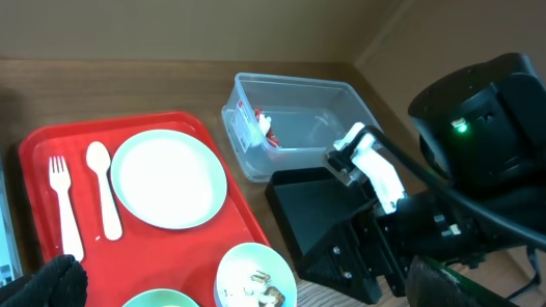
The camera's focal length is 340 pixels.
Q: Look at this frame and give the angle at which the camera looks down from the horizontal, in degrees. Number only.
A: 43
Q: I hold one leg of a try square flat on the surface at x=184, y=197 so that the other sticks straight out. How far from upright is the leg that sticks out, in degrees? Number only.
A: 0
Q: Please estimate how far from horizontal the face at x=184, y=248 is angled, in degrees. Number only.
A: 1
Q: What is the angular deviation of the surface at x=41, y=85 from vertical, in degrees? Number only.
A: 90
